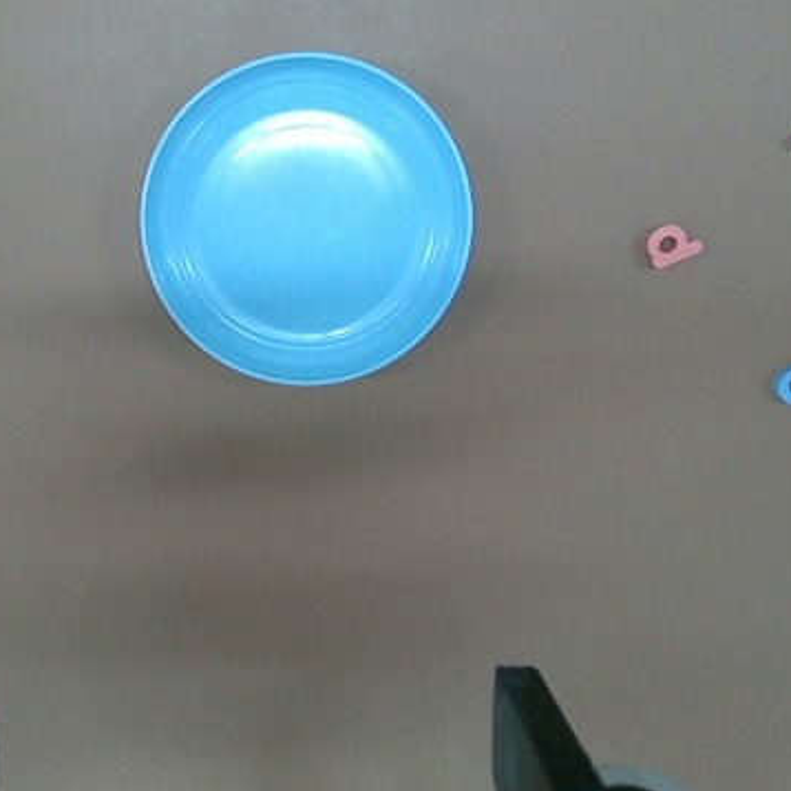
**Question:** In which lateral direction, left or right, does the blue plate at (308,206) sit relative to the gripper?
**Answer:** right

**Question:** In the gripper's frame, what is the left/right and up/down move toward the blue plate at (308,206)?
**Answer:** 1.6 centimetres to the right, 12.4 centimetres up

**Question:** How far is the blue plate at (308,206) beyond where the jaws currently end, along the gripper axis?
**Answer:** 37.2 centimetres

